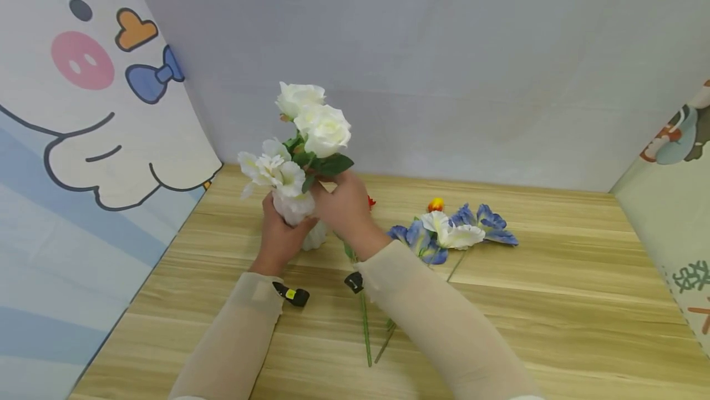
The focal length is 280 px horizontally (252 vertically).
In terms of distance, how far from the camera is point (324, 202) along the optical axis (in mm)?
388

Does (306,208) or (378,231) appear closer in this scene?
(378,231)

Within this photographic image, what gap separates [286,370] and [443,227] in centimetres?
40.2

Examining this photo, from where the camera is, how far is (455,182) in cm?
71.5

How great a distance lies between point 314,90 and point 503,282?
0.507m

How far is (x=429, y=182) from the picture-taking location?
0.712 meters

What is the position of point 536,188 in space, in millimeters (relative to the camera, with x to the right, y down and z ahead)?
(435, -34, 696)

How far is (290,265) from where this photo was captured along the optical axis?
1.901 feet

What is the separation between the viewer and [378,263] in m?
0.355

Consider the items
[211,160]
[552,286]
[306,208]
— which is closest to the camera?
[306,208]

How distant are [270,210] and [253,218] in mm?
174

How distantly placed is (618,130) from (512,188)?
0.235 metres

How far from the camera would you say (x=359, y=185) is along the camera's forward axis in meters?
0.385

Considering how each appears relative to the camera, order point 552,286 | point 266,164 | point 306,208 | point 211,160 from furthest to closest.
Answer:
point 211,160
point 552,286
point 306,208
point 266,164

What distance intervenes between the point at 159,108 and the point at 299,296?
50.4cm

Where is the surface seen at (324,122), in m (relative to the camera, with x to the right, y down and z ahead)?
(-0.040, -0.100, 0.321)

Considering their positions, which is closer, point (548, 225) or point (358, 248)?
point (358, 248)

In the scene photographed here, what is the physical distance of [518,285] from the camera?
0.540 meters

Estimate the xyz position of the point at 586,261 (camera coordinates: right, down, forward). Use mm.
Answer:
(459, 135, 573)

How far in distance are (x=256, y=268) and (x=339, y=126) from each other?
12.00 inches

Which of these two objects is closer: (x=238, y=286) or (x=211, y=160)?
(x=238, y=286)

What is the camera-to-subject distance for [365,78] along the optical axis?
621mm

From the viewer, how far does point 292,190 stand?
0.429m
